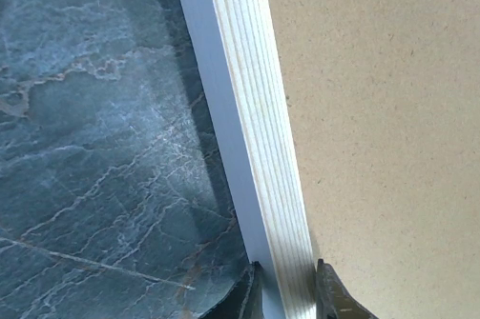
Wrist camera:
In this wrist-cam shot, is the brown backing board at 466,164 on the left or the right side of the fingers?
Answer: Easy: right.
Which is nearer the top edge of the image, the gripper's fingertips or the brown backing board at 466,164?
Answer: The brown backing board at 466,164 is nearer the top of the image than the gripper's fingertips.
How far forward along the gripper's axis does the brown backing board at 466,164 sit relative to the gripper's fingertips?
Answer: Roughly 6.3 cm.
